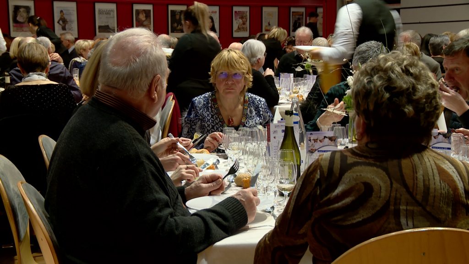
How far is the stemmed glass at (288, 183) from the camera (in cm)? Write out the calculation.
Edges: (286, 161), (284, 205)
True span across the view ≈ 19.3 cm
Apparent span = √((286 − 284)² + (205 − 161)²) = 44 px
Focal length ≈ 490 px
Distance from the camera = focal length × true span / apparent span = 490 × 19.3 / 44 = 214.9 cm
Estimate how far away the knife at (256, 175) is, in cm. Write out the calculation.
Edges: (260, 163), (251, 186)
True span across the view ≈ 12.3 cm
Apparent span = √((260 − 251)² + (186 − 163)²) = 25 px
Distance from the camera = focal length × true span / apparent span = 490 × 12.3 / 25 = 241.1 cm
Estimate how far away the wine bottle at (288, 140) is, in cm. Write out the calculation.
Edges: (285, 110), (297, 178)
True span across the view ≈ 38.4 cm
Apparent span = √((297 − 285)² + (178 − 110)²) = 69 px
Distance from the camera = focal length × true span / apparent span = 490 × 38.4 / 69 = 272.7 cm
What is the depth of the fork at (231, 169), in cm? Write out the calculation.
Edges: (237, 159), (223, 179)
True span across the view ≈ 12.5 cm
Apparent span = √((237 − 223)² + (179 − 159)²) = 24 px
Distance from the camera = focal length × true span / apparent span = 490 × 12.5 / 24 = 255.2 cm
